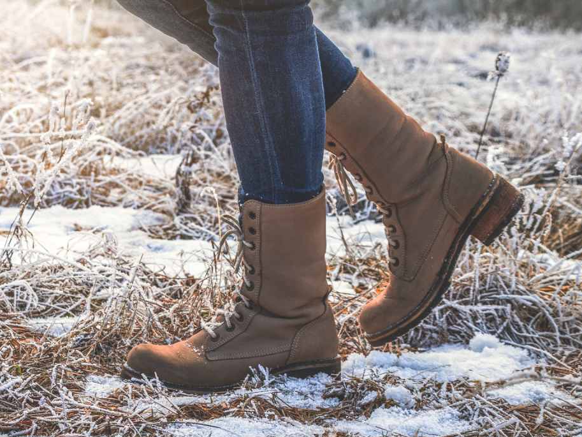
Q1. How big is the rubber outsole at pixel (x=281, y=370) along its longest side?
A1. about 0.284 meters

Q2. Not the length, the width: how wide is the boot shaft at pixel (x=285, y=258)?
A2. about 0.098 meters

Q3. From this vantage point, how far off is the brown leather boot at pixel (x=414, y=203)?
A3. about 1.114 meters

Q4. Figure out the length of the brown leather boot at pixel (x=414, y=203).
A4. about 0.325 meters

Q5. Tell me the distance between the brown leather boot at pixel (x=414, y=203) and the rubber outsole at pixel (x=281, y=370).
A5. about 0.284 meters

